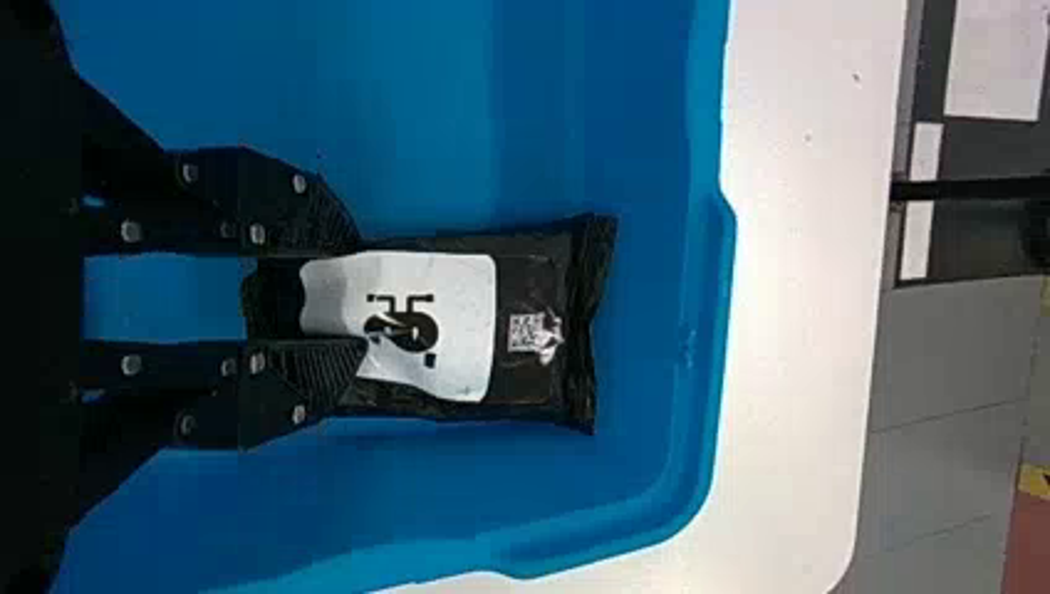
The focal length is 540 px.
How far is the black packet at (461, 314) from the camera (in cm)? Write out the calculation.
Actual size ≈ 12.6 cm
Endpoints: (242, 299), (591, 323)
Size in the image = √((591 - 242)² + (323 - 299)²) = 350 px
Depth = focal length · actual size / size in the image = 540 · 12.6 / 350 = 19.4 cm
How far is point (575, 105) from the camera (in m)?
0.227
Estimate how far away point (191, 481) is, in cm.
18.1
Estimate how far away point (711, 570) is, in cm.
29.7
